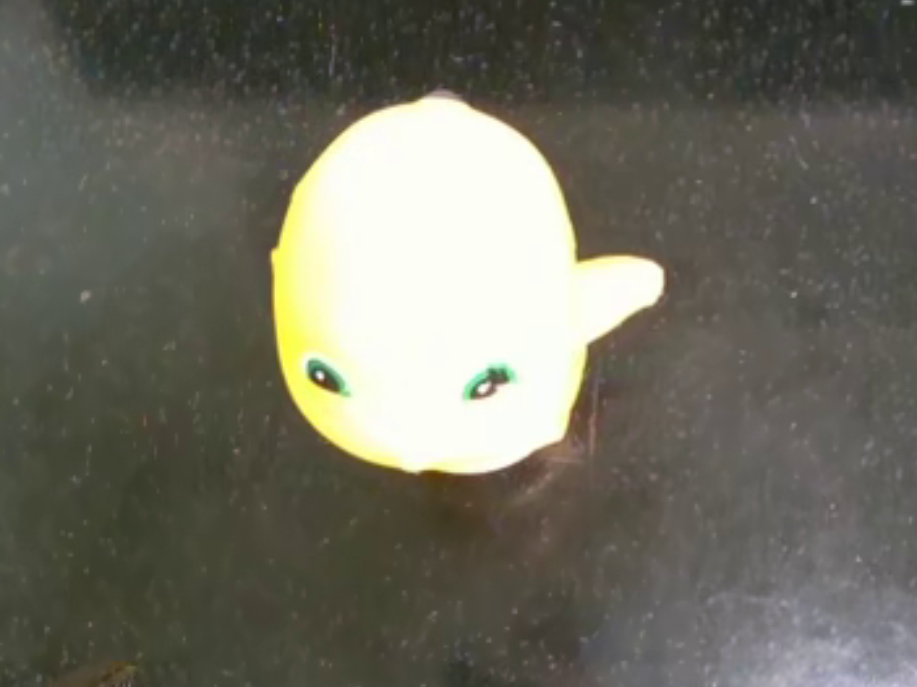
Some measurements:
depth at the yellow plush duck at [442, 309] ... 5.6 inches.
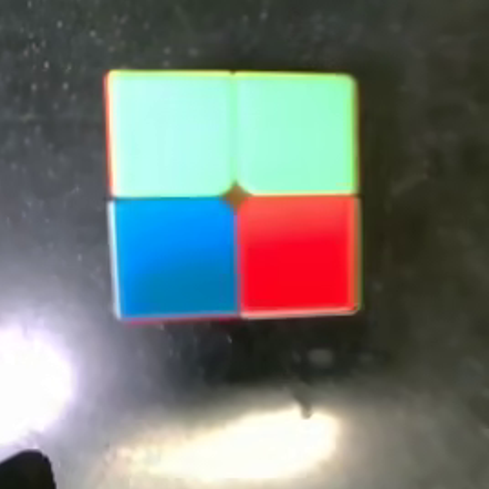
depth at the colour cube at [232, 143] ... 4.8 inches.
